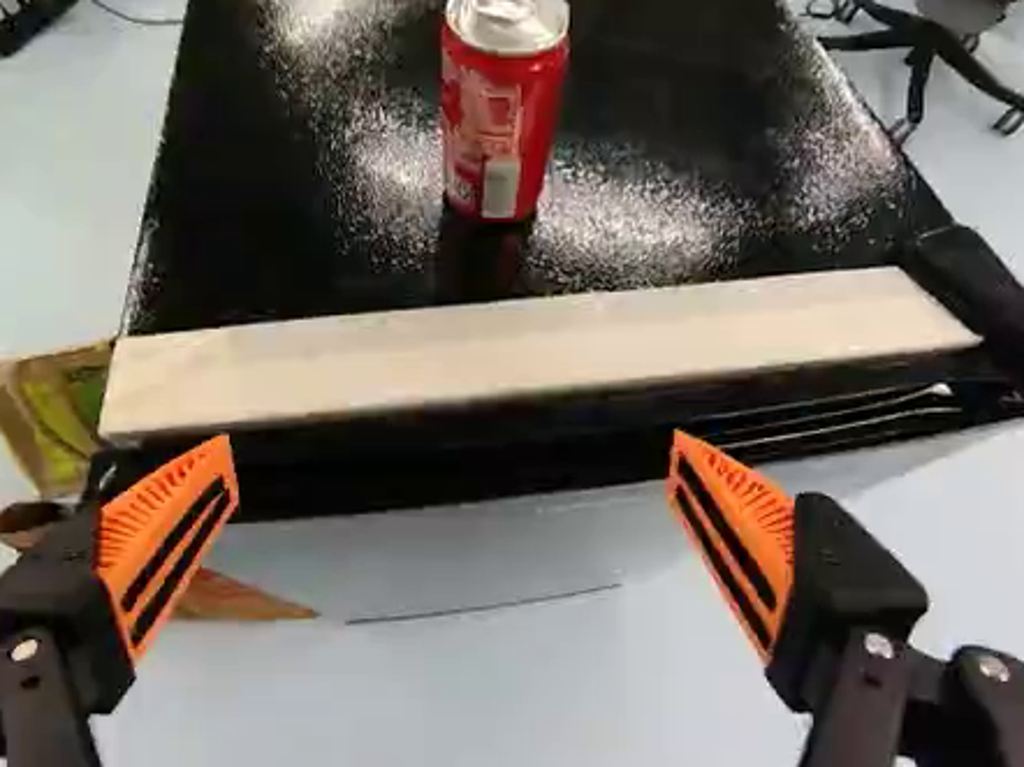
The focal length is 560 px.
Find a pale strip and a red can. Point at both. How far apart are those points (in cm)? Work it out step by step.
Pale strip: at (272, 374), depth ≈ 26.1 cm
Red can: at (503, 26), depth ≈ 23.5 cm
Offset across the image ≈ 18.3 cm
Depth offset = 26.1 − 23.5 = 2.6 cm
Straight-line distance = √(offset across the image² + depth offset²) = √(18.3² + 2.6²) = 18.5 cm
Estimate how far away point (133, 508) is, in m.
0.137
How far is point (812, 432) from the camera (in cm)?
27.0
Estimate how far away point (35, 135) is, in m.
1.498
